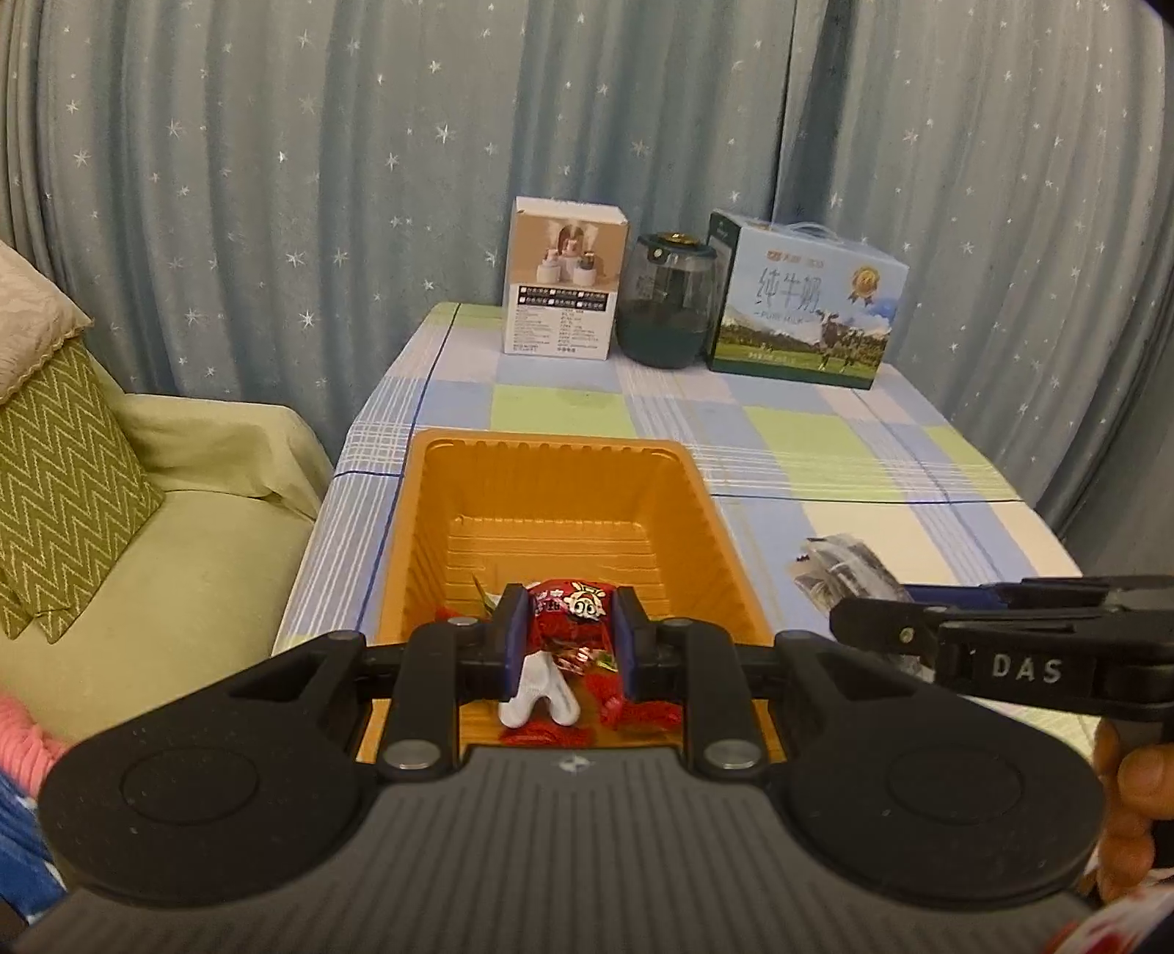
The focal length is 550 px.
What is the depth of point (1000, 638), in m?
0.108
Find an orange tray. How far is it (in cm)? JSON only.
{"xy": [495, 508], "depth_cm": 43.3}
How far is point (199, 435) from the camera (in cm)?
82.0
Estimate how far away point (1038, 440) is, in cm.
102.0
